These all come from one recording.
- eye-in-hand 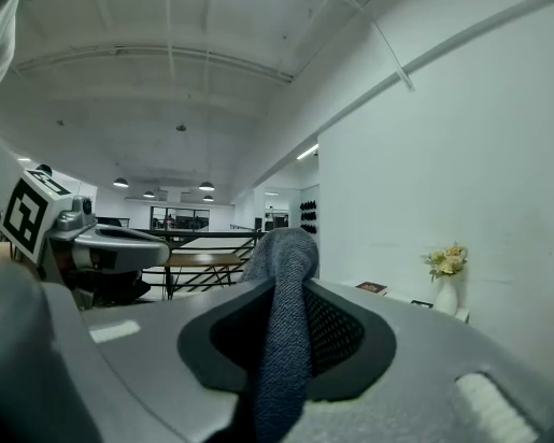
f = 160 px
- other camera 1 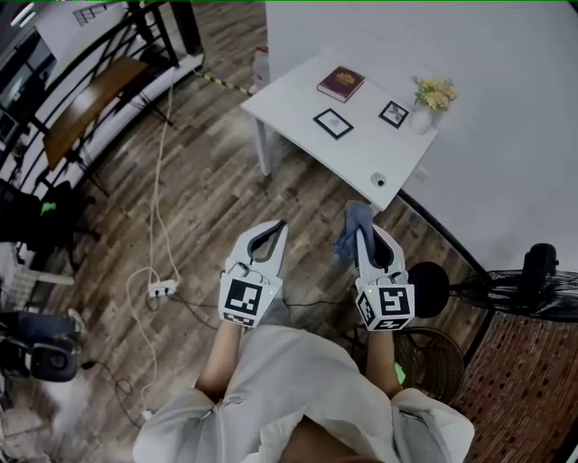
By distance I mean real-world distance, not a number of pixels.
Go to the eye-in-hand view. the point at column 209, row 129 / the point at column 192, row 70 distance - 5.6 feet.
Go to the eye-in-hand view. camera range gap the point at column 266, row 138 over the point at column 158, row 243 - 8.9 feet.
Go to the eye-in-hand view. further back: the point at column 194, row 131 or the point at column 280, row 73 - The point at column 194, row 131.
